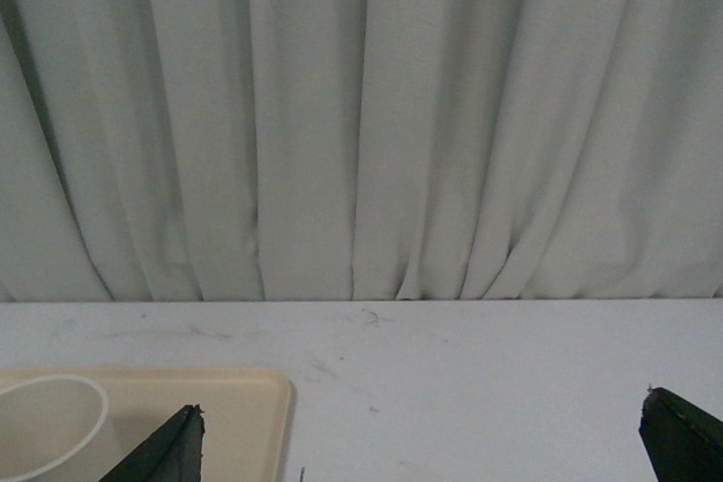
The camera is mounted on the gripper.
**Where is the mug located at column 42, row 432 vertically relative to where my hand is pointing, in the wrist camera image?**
19.4 cm down

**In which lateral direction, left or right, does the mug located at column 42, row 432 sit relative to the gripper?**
left

